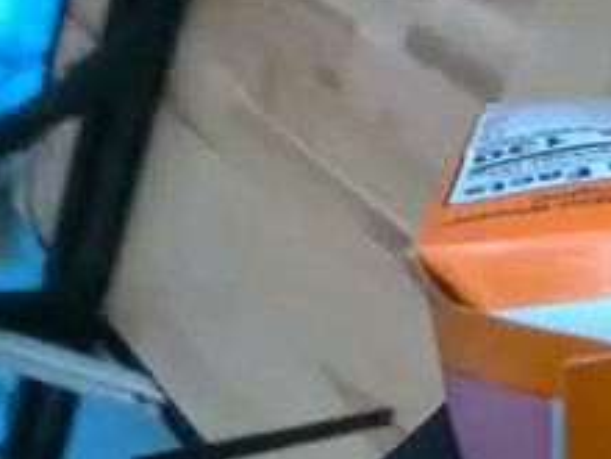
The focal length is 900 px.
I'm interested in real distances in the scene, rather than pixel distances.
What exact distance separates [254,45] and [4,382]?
0.437m

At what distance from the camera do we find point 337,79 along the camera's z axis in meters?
0.565

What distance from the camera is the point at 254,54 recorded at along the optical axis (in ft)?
2.080

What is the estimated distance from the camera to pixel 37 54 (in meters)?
0.872

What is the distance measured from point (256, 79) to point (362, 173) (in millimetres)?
127

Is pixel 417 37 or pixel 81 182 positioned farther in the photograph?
pixel 81 182

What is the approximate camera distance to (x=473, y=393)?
0.071m

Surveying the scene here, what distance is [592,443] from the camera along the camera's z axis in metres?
0.064

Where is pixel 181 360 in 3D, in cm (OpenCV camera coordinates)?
(-8.6, 9.7, 70.8)

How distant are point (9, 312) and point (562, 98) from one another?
51.7cm

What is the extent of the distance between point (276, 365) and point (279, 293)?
1.87 inches

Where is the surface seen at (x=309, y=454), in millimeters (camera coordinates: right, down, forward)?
(4, 142, 586)

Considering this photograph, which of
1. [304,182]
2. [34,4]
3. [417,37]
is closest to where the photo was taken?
[417,37]

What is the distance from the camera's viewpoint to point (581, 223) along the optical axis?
0.068 metres

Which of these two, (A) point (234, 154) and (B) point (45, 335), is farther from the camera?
(B) point (45, 335)

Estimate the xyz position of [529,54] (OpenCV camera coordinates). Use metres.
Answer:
(0.097, -0.078, 0.390)

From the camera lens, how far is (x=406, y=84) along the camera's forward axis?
518mm

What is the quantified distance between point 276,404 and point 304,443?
0.117 feet

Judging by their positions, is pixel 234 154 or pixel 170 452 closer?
pixel 234 154

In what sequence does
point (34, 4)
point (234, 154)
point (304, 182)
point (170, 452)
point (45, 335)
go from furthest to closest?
1. point (34, 4)
2. point (45, 335)
3. point (170, 452)
4. point (234, 154)
5. point (304, 182)

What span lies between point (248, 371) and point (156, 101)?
22.4 cm

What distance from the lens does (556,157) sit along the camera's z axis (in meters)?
0.086

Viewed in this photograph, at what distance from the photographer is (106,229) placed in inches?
30.31
